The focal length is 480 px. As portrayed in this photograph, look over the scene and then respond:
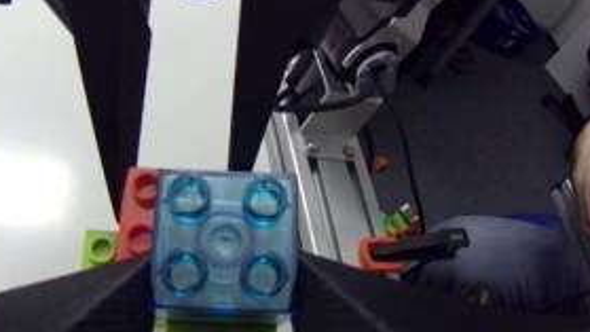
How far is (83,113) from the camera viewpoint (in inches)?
14.89

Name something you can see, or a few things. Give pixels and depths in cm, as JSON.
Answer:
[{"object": "translucent blue brick", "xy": [229, 240], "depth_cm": 9.9}]

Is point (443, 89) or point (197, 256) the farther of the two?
point (443, 89)

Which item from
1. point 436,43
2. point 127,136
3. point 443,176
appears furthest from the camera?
point 436,43

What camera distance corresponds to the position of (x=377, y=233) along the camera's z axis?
1.309 ft

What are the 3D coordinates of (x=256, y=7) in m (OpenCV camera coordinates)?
(-0.010, -0.046, 0.135)

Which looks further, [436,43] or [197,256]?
[436,43]

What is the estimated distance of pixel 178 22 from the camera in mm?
495

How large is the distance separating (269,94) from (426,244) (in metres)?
0.28

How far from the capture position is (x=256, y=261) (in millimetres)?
95

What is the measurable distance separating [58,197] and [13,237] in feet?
0.16

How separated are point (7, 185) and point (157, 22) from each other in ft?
0.82

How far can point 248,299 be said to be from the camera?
0.09 m

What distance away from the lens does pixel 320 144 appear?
0.42 meters

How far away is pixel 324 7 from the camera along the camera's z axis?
13.7 centimetres

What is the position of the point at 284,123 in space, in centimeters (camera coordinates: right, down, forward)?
(-0.9, -3.7, 42.6)

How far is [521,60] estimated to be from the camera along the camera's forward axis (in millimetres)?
2823

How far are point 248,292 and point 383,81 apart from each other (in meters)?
0.30
